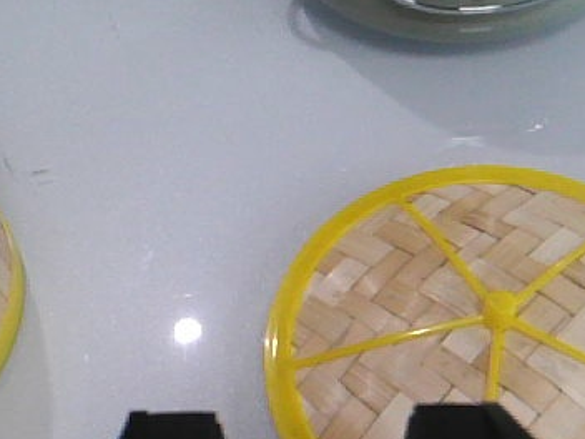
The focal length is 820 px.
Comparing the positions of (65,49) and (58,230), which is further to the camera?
(65,49)

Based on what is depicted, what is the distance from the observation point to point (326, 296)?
0.404 m

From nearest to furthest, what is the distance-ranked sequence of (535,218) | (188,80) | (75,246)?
(535,218)
(75,246)
(188,80)

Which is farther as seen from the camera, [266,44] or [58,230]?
[266,44]

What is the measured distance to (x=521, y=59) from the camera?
53.3cm

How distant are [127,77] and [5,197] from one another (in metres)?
0.118

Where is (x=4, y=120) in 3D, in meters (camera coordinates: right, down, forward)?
(-0.187, -0.064, 0.537)

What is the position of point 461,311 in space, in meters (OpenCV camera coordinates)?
(0.078, 0.043, 0.376)

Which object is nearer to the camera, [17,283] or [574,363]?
[574,363]

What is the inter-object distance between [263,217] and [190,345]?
0.090m

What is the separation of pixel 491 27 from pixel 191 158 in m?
0.198

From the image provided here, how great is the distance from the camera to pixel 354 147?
0.498m

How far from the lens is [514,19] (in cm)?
49.6

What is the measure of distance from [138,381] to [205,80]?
0.220 metres

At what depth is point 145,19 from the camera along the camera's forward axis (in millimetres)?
590

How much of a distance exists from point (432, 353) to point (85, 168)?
0.827ft

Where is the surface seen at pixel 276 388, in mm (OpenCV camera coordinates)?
(-7, 79, 380)

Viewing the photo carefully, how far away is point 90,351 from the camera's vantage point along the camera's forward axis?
424 mm

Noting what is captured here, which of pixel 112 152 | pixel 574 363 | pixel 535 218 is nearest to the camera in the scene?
pixel 574 363

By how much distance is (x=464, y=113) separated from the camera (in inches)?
19.98

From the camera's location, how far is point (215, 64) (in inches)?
21.84

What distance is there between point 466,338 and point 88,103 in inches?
11.90

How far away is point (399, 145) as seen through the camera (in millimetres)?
496
